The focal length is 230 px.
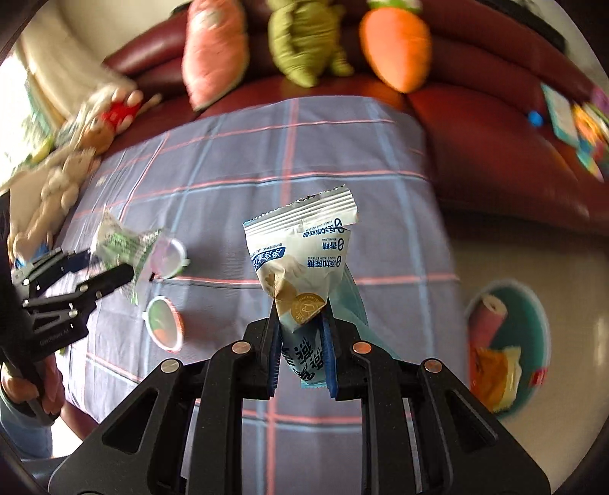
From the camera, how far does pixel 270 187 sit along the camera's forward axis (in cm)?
33.2

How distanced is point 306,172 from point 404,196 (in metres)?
0.145

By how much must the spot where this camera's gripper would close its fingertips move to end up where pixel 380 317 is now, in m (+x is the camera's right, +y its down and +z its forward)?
(0.080, 0.037, 0.094)

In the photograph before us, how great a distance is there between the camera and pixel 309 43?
1.676 ft

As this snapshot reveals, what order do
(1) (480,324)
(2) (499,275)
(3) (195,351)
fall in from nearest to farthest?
(3) (195,351) < (1) (480,324) < (2) (499,275)

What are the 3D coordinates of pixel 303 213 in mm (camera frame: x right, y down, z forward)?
(1, -14, 103)

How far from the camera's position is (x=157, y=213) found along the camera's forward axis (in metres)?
0.347

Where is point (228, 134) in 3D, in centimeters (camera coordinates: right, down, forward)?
(-14.9, -23.0, 42.8)

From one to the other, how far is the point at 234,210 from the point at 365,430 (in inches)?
12.30

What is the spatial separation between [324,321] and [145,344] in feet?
0.913

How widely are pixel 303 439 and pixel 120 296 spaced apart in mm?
321

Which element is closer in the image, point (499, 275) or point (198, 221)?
point (198, 221)

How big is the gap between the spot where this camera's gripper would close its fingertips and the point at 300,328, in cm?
3.2

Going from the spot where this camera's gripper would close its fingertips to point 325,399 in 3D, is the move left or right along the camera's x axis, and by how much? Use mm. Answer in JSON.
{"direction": "right", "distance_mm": 23}

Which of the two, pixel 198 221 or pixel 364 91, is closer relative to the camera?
pixel 198 221

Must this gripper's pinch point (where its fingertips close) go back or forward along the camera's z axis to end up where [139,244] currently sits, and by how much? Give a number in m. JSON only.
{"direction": "forward", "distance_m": 0.029}

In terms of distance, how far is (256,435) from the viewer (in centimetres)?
17.9

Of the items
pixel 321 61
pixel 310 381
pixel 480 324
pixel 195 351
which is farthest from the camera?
pixel 321 61

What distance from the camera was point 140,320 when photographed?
25.6 cm

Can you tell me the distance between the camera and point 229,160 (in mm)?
380

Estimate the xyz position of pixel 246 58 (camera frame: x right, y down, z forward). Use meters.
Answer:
(-0.204, -0.695, 0.648)

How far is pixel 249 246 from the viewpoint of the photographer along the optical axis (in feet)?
0.373

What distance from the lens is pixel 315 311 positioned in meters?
0.094

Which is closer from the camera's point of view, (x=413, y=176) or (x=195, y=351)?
(x=195, y=351)

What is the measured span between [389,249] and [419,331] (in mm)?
99

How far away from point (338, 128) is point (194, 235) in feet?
0.999

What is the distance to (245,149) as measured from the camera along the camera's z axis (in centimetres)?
38.9
